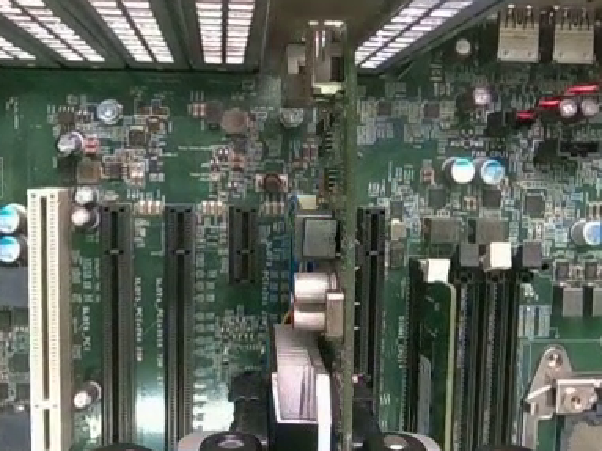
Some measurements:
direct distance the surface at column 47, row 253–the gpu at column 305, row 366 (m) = 0.097
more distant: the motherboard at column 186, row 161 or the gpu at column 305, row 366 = motherboard
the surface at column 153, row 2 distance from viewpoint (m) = 0.117
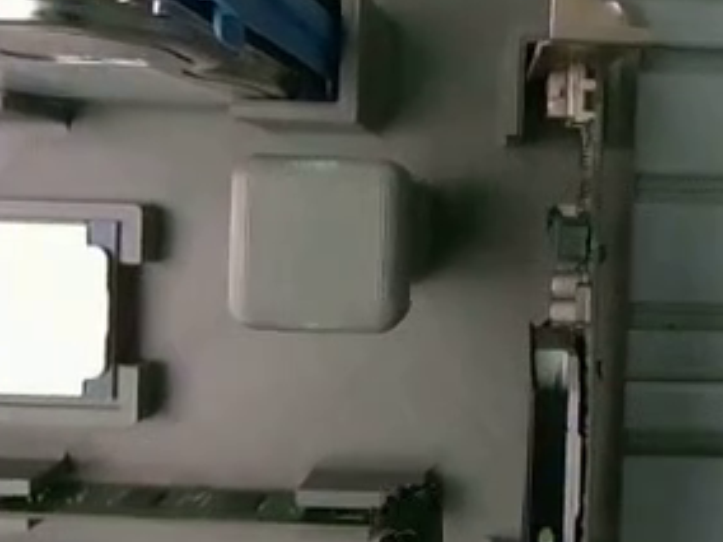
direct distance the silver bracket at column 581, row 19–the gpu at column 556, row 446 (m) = 0.100
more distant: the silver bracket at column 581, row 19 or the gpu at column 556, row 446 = gpu
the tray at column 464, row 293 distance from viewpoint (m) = 0.306
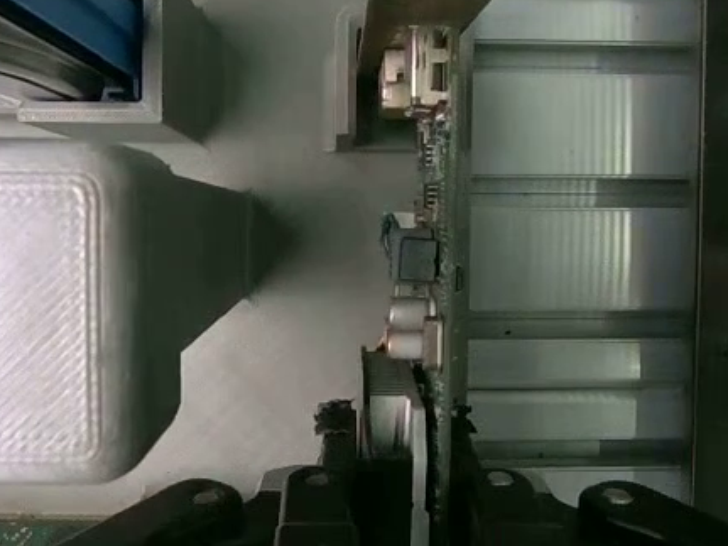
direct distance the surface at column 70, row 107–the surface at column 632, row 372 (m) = 0.172
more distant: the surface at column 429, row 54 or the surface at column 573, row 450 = surface at column 573, row 450
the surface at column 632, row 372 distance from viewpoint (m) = 0.203
